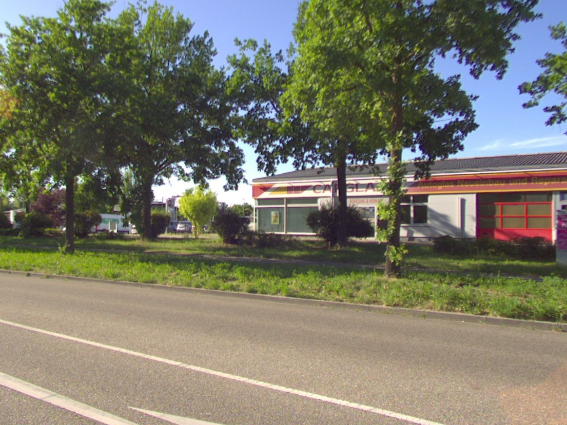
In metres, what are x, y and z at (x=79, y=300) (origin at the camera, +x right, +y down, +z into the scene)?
(-4.37, 1.85, 10.48)

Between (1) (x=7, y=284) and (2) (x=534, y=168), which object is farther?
(2) (x=534, y=168)

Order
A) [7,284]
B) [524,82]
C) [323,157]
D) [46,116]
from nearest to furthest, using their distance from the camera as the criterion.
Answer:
[7,284], [46,116], [524,82], [323,157]

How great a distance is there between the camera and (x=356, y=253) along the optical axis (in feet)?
69.9

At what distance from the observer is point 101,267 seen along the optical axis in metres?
15.7

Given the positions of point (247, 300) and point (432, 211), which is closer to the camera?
point (247, 300)

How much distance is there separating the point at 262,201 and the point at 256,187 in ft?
3.87

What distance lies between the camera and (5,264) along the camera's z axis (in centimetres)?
1683

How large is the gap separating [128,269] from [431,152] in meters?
11.5

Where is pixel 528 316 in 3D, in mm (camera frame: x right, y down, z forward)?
(4029, 1690, 9443)

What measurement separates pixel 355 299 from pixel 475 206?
71.1 ft

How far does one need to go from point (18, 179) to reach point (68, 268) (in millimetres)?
7716

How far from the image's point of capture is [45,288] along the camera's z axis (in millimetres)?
12400

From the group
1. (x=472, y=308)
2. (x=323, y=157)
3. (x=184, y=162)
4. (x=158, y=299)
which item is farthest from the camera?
(x=184, y=162)

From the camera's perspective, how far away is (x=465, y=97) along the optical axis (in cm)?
1138

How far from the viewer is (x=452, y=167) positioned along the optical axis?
32.7 metres

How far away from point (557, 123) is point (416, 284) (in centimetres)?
998

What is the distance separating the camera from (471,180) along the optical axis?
3055 centimetres

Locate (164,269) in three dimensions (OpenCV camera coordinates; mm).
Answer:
(-3494, 1656, 14766)

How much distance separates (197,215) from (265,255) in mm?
19097

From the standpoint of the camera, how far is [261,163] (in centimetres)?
2230

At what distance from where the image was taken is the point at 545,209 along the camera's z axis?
2922 cm

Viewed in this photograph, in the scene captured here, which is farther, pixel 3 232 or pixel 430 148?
pixel 3 232
